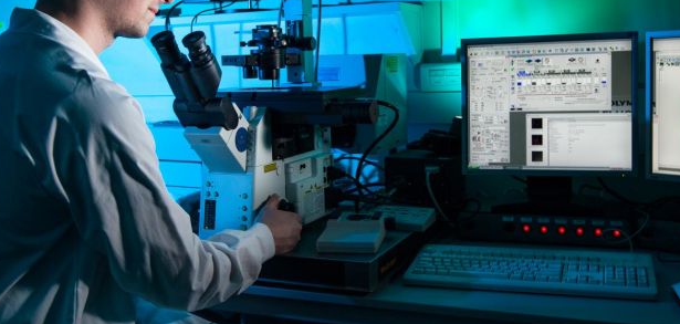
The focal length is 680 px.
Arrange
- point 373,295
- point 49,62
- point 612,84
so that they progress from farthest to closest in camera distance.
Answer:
point 612,84, point 373,295, point 49,62

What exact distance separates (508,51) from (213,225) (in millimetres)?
834

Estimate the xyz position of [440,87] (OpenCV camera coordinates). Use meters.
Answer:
(0.32, -0.24, 2.14)

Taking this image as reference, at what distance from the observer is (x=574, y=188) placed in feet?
6.56

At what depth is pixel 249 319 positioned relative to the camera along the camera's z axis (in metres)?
2.34

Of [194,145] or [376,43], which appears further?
[376,43]

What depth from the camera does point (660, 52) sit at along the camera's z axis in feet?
5.09

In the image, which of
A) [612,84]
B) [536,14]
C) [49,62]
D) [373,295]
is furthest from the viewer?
[536,14]

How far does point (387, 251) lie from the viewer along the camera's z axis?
1.42 metres

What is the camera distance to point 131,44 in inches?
107

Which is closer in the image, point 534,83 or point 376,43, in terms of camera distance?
point 534,83

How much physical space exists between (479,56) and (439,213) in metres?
0.42

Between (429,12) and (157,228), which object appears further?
(429,12)

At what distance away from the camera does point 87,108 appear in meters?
1.01

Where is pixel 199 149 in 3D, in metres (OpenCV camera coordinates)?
(-0.31, -0.03, 1.52)

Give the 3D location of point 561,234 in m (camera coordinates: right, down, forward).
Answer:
(0.53, 0.17, 1.59)

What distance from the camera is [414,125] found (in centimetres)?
223

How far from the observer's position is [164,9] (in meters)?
2.53

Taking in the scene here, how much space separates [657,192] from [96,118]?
1557 millimetres

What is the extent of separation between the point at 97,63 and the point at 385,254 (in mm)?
664

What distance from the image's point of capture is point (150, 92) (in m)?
2.73

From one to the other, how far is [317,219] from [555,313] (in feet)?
2.26

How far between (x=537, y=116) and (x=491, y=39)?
23 centimetres
